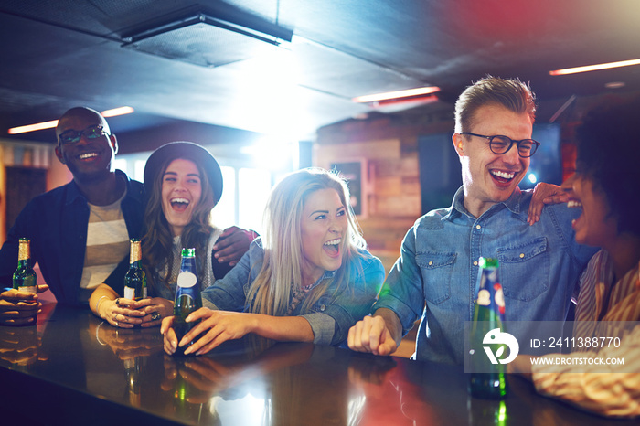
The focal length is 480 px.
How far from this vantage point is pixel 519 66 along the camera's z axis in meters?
4.28

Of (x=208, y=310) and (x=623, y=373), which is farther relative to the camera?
(x=208, y=310)

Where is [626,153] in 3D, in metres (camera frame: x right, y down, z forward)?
(0.63, -0.12, 0.98)

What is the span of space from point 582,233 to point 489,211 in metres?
0.50

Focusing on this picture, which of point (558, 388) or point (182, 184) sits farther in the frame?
point (182, 184)

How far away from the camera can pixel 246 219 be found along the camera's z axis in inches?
383

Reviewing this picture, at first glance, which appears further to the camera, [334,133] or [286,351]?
[334,133]

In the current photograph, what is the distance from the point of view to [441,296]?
5.28 ft

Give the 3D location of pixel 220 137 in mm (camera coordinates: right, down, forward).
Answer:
(-1594, -1212, 7711)

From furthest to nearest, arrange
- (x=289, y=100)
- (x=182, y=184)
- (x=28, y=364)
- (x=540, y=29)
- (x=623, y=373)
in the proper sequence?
(x=289, y=100)
(x=540, y=29)
(x=182, y=184)
(x=28, y=364)
(x=623, y=373)

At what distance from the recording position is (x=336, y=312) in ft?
5.02

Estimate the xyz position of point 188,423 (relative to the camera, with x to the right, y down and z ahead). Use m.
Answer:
(-0.22, 0.36, 0.82)

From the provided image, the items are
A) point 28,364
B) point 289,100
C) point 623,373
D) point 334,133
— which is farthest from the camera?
point 334,133

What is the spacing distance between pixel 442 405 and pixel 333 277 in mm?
837

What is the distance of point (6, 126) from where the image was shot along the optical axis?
6.39 metres

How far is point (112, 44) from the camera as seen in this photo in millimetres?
3689

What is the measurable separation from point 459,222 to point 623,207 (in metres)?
0.66

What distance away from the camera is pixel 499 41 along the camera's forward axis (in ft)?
12.0

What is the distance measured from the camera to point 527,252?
151cm

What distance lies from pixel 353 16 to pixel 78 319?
2421 mm

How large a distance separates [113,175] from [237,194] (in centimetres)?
700

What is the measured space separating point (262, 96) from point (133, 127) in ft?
8.81

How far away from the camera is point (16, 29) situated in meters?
3.35
